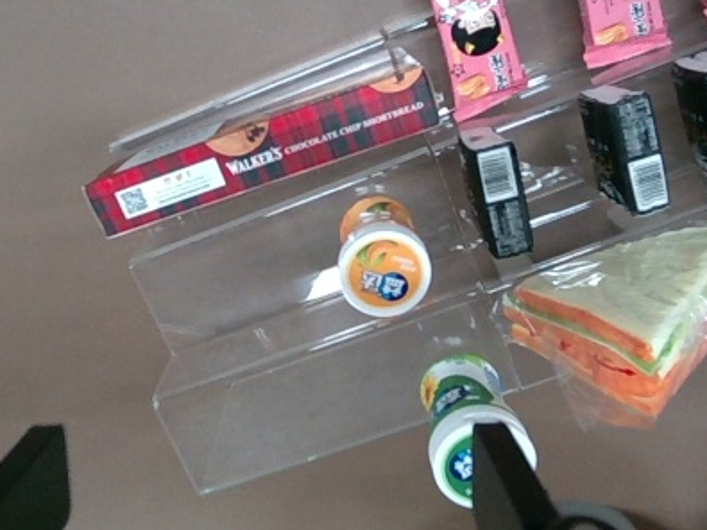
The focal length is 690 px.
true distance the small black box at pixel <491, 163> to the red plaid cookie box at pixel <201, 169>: 7.3 inches
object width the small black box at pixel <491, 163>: 1.2 inches
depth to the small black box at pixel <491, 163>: 16.4 inches
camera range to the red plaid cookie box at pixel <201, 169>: 17.8 inches
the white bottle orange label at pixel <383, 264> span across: 2.0 inches
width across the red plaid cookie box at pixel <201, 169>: 1.6 inches
